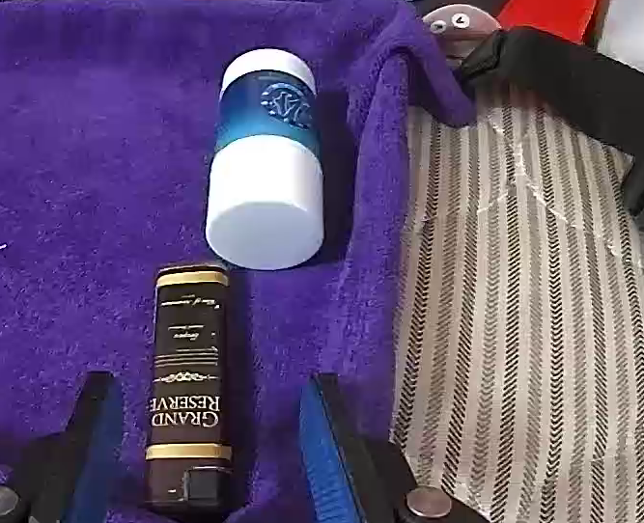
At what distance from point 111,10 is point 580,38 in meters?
0.216

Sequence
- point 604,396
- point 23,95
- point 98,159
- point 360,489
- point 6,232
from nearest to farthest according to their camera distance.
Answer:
point 360,489 < point 604,396 < point 6,232 < point 98,159 < point 23,95

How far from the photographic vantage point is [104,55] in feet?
0.807

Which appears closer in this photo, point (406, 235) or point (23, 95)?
point (406, 235)

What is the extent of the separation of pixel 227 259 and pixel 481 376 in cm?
8.8

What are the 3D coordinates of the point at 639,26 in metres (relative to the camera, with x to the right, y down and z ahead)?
(0.144, -0.098, 0.218)

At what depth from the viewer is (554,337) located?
184mm

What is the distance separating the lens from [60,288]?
0.611 feet

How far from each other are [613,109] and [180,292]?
0.191 meters

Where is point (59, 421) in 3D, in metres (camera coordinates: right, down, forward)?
(-0.076, 0.049, 0.159)

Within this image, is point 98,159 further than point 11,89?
No

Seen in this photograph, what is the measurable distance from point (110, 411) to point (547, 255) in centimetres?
16.1

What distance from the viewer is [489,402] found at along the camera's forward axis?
0.172m

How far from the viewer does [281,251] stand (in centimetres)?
18.4

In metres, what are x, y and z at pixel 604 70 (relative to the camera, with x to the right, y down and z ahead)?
(0.125, -0.079, 0.226)

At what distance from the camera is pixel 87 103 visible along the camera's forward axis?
0.788 ft

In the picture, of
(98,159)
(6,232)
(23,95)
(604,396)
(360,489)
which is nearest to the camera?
(360,489)

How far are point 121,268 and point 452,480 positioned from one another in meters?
0.126

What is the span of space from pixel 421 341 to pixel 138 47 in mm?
174

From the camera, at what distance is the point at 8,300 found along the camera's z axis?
182mm

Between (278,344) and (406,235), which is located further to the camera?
(406,235)

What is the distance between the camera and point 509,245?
205mm

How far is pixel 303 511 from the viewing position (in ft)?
0.461
